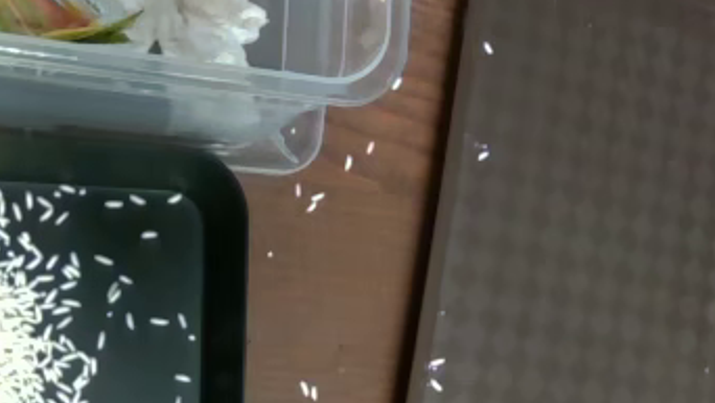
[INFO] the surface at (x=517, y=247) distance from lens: 337mm.
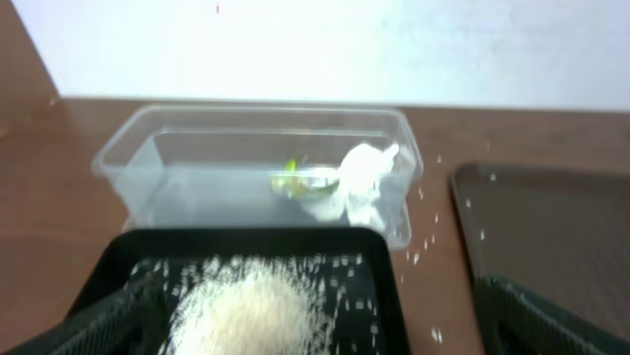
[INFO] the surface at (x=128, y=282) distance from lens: 336mm.
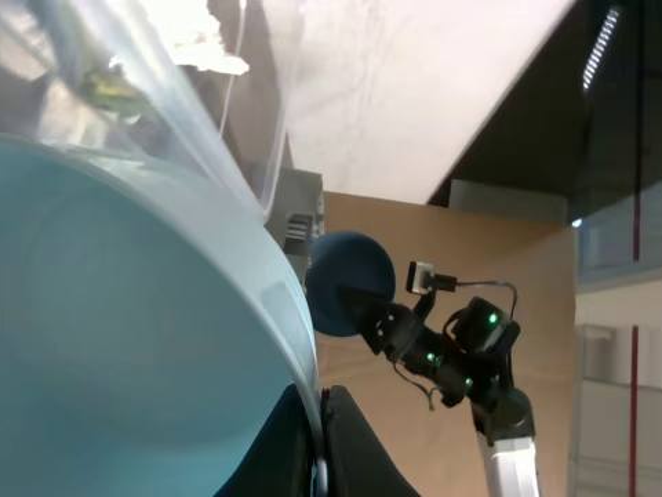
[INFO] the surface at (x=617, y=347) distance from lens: 2350mm.
